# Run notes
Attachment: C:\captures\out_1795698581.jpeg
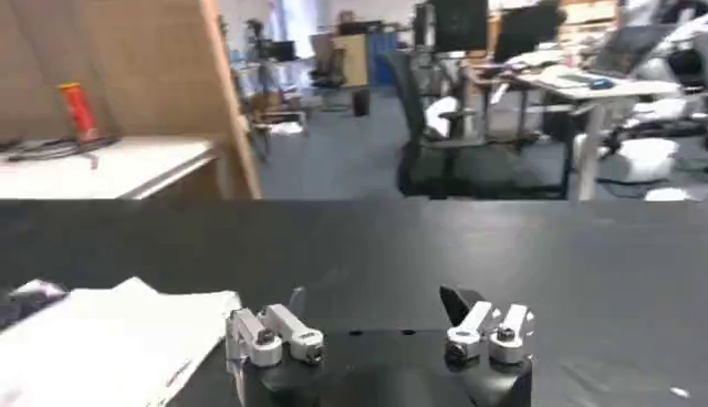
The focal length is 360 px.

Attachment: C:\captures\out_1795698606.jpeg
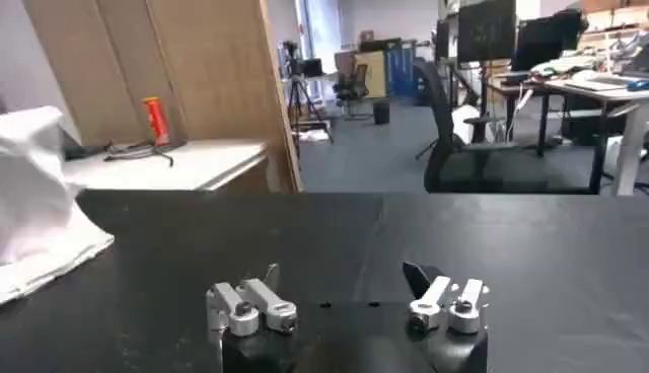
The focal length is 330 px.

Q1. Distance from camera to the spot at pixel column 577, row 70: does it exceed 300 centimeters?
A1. No.

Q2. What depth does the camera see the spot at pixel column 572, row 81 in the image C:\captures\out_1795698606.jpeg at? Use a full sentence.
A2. The spot at pixel column 572, row 81 in the image C:\captures\out_1795698606.jpeg lies at roughly 172.0 centimeters from the camera.

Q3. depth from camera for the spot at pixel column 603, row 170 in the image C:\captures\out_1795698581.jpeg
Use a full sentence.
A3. The spot at pixel column 603, row 170 in the image C:\captures\out_1795698581.jpeg appears at a camera distance of 249.0 centimeters.

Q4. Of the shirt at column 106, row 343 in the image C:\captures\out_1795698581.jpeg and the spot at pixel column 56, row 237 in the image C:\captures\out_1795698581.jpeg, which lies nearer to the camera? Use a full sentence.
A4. Of the shirt at column 106, row 343 in the image C:\captures\out_1795698581.jpeg and the spot at pixel column 56, row 237 in the image C:\captures\out_1795698581.jpeg, the shallower in depth is the shirt at column 106, row 343 in the image C:\captures\out_1795698581.jpeg.

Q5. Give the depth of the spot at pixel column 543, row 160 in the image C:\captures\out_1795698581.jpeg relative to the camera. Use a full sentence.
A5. The estimated depth of the spot at pixel column 543, row 160 in the image C:\captures\out_1795698581.jpeg from the camera is 306.5 centimeters.

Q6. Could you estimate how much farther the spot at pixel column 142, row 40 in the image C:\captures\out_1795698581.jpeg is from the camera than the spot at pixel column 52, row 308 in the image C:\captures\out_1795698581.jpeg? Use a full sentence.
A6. Along the depth axis, the spot at pixel column 142, row 40 in the image C:\captures\out_1795698581.jpeg lies beyond the spot at pixel column 52, row 308 in the image C:\captures\out_1795698581.jpeg by 96.4 centimeters.

